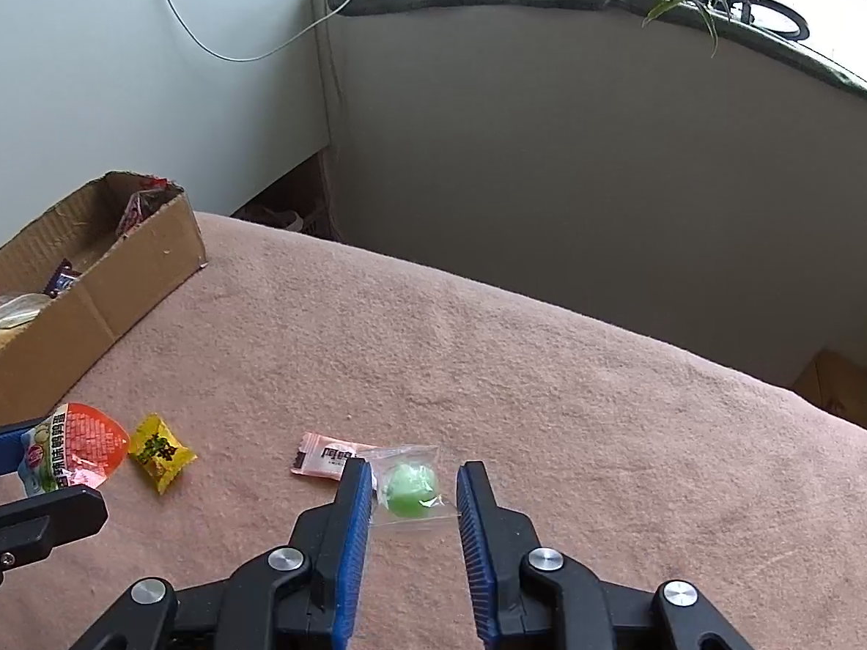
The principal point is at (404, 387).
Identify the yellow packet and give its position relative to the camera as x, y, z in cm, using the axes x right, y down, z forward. -13.1, 4.7, 20.4
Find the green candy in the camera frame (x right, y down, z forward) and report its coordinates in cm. 0.1, 3.4, 11.8
